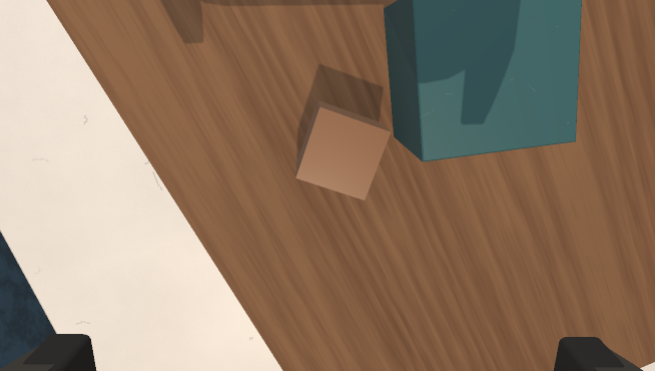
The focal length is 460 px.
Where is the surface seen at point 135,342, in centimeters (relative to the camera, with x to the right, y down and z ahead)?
(-10.8, 8.8, 25.8)

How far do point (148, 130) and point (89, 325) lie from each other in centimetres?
11.6

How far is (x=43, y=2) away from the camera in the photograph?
0.211m

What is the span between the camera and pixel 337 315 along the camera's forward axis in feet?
0.850

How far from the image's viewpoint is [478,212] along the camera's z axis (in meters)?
0.247

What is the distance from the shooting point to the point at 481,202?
0.806 feet

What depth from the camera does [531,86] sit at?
0.560 feet

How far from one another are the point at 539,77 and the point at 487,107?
0.070 feet

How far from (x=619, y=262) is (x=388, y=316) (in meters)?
0.136

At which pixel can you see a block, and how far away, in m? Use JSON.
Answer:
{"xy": [342, 150], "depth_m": 0.201}

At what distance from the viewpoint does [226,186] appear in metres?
0.236

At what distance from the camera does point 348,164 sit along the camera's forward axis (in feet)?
0.666

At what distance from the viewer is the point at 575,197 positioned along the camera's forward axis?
0.248 meters

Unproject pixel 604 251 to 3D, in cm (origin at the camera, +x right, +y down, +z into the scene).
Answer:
(15.7, 3.7, 25.7)

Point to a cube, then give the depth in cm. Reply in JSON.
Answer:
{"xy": [485, 65], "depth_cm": 16.8}
